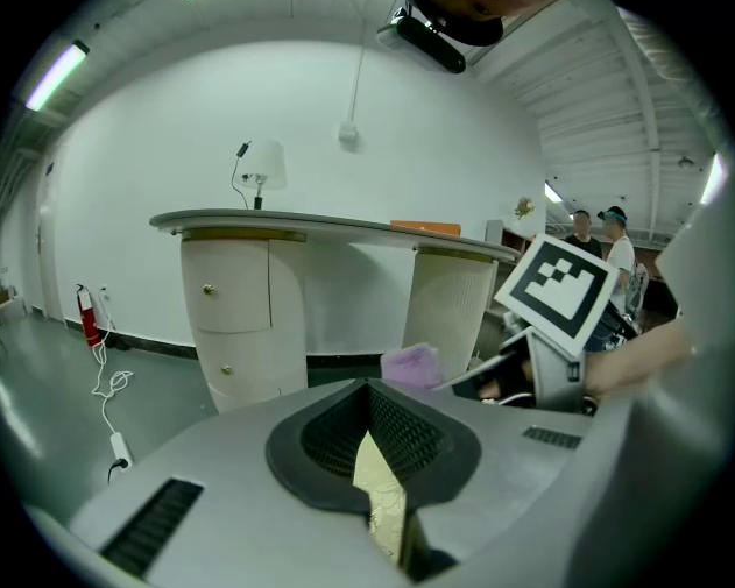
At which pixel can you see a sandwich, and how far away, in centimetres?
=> not in the image
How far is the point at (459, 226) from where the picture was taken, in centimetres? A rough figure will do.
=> 56
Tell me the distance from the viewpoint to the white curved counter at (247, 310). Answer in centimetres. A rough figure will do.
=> 38
